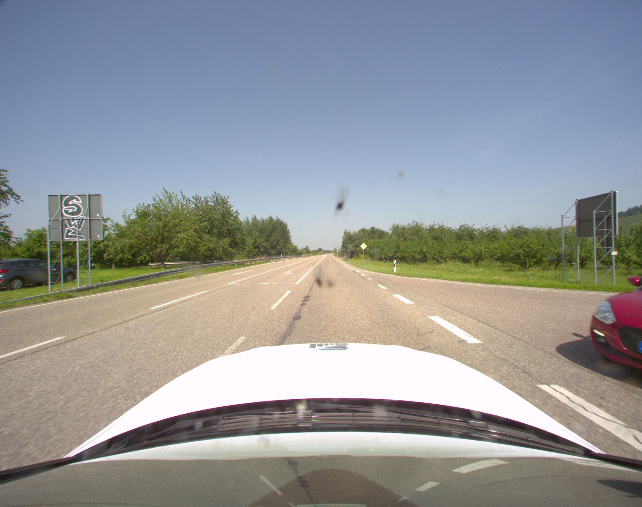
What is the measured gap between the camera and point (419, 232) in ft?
195

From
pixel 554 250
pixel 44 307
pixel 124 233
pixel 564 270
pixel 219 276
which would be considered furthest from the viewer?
pixel 124 233

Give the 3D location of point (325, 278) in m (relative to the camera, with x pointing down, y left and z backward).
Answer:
(1.54, 0.00, -14.15)

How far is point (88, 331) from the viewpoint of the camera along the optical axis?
475cm

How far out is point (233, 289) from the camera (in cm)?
1024

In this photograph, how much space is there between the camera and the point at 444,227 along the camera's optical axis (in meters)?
64.9

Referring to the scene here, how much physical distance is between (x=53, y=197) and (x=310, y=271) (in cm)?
1451

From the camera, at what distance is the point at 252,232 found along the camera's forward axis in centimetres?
7160

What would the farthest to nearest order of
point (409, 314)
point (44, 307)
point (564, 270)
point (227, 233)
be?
point (227, 233)
point (564, 270)
point (44, 307)
point (409, 314)

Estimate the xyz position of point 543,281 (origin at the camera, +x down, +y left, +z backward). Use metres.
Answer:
(1.33, -9.84, -10.85)

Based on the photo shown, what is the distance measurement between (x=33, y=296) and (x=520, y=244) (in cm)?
2957

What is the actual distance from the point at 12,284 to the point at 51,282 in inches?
68.6

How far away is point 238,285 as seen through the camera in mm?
11337

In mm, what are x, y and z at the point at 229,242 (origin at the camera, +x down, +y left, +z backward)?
(-1414, 14442, -36087)

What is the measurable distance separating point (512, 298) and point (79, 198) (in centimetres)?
1832

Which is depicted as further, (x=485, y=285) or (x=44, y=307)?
(x=485, y=285)

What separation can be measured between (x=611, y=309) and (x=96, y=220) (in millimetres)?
16581

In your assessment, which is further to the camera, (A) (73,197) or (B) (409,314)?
(A) (73,197)

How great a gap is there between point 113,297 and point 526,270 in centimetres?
2611

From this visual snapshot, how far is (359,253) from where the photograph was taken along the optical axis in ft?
219

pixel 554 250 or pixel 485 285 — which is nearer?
pixel 485 285

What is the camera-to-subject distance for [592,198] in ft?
35.7

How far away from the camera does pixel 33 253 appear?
40.6 meters
